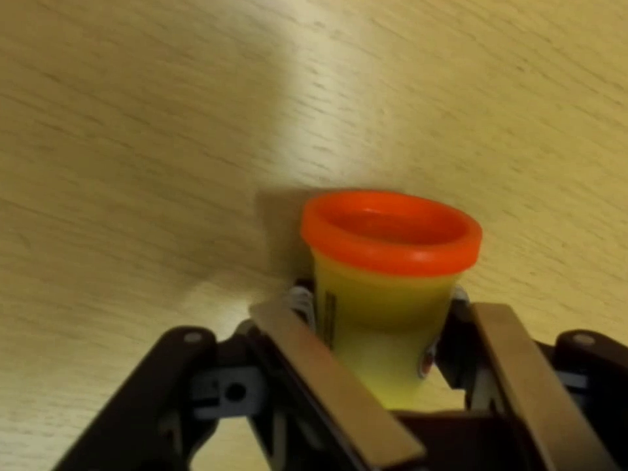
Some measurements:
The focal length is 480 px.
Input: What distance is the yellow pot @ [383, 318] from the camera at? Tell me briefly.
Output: Maybe 0.132 m.
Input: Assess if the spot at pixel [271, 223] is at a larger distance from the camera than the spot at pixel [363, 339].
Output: Yes
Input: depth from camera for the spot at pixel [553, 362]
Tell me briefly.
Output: 0.125 m or so.
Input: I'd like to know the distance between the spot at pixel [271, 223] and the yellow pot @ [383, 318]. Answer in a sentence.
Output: My estimate is 0.054 m.
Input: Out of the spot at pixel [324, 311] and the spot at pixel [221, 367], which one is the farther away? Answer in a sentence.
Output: It would be the spot at pixel [324, 311].
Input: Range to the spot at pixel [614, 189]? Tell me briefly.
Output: Estimated at 0.200 m.
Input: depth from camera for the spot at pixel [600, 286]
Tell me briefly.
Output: Roughly 0.212 m from the viewpoint.
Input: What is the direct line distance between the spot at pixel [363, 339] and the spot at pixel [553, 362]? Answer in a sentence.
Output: It comes to 0.047 m.
